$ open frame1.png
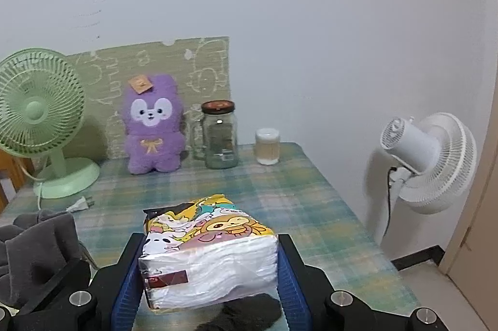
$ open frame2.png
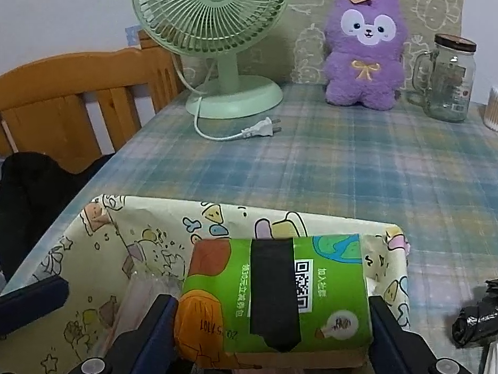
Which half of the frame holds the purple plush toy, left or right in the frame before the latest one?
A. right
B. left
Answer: B.
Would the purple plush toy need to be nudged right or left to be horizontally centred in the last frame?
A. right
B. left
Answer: B.
